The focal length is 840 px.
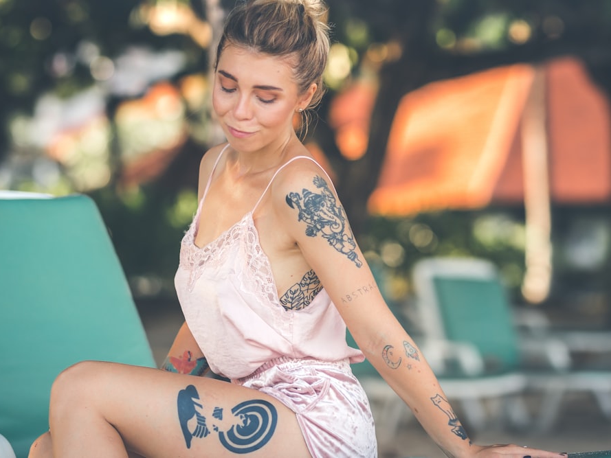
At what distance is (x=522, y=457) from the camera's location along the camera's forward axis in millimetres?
1896

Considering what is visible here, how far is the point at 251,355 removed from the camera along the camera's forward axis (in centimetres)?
203

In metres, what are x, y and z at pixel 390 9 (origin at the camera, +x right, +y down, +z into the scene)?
(0.53, -1.36, 5.19)

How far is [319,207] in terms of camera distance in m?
1.97

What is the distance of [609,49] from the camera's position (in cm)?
552

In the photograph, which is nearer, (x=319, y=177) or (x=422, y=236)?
(x=319, y=177)

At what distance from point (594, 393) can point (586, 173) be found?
9.05 metres

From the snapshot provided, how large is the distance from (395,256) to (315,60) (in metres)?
9.85

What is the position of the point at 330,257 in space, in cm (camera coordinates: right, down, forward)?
(6, 7, 195)

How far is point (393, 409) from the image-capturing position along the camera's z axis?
219 inches

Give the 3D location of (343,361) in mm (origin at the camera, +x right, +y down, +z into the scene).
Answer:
(95, 333, 2102)

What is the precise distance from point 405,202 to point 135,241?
19.6ft

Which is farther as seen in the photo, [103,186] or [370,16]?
[103,186]

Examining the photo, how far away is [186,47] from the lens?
288 inches

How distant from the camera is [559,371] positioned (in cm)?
566

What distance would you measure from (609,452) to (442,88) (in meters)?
15.7

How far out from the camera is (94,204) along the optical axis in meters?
3.21

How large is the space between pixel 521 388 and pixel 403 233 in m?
6.19

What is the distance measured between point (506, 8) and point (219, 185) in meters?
3.52

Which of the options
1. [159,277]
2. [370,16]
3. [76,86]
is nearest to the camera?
[370,16]

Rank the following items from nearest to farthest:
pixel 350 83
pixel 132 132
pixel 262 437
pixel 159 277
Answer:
pixel 262 437 < pixel 350 83 < pixel 159 277 < pixel 132 132

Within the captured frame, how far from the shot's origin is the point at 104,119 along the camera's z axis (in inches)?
623

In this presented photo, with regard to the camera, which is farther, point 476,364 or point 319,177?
point 476,364
